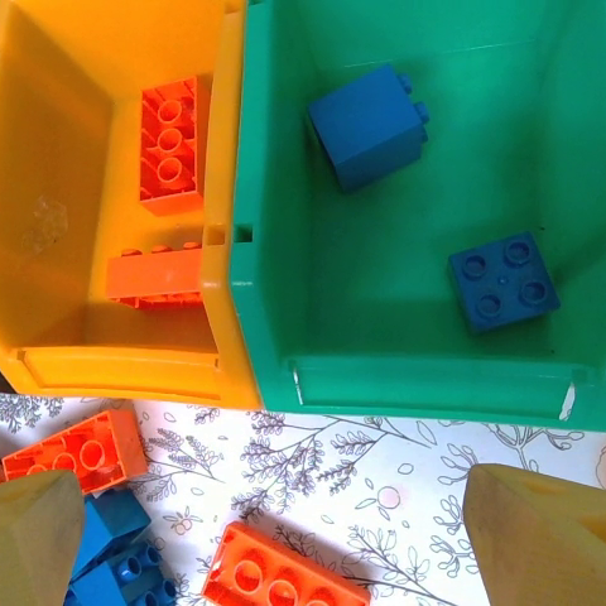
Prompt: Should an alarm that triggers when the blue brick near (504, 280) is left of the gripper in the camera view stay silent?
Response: yes

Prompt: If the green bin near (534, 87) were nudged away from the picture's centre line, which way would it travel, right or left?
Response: right

